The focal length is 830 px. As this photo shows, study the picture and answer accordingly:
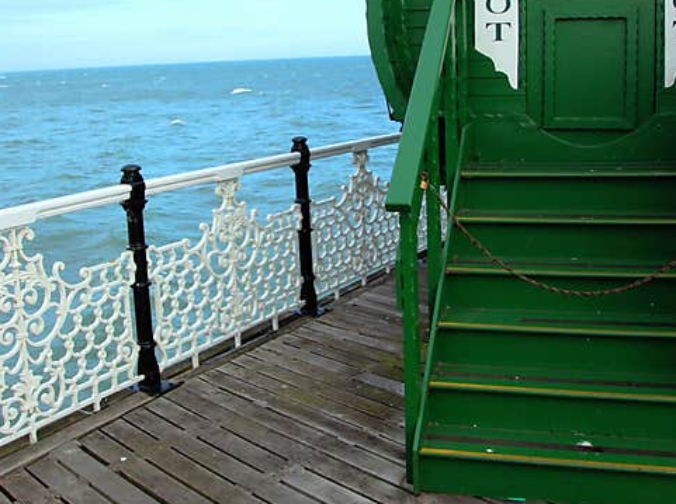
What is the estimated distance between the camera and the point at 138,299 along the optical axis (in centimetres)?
517

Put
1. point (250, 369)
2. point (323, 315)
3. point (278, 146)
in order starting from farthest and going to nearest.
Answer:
point (278, 146) → point (323, 315) → point (250, 369)

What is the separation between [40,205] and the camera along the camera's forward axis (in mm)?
4489

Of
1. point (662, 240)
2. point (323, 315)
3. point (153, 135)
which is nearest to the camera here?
point (662, 240)

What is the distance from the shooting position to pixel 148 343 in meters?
5.27

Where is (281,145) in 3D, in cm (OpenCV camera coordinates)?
(-337, -638, 4927)

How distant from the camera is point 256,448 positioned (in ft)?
14.9

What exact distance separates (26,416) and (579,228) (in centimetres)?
326

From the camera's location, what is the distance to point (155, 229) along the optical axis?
23.3m

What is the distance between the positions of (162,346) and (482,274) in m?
2.15

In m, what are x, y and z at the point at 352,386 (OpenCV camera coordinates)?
(0.08, 0.84, 5.29)

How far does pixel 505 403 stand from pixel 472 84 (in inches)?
88.5

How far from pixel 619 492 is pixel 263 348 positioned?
2.79 meters

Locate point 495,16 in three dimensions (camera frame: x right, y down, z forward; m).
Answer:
(1.02, -1.53, 5.33)

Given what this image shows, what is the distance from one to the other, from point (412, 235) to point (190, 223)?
21.1 m

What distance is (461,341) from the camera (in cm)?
439

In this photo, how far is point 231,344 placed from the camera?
606cm

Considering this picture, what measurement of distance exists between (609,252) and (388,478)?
5.88 feet

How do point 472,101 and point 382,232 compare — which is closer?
point 472,101

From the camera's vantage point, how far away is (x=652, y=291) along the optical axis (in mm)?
4482

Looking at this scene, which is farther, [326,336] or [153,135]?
[153,135]

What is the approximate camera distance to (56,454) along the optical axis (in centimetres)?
451

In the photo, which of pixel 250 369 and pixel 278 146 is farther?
pixel 278 146
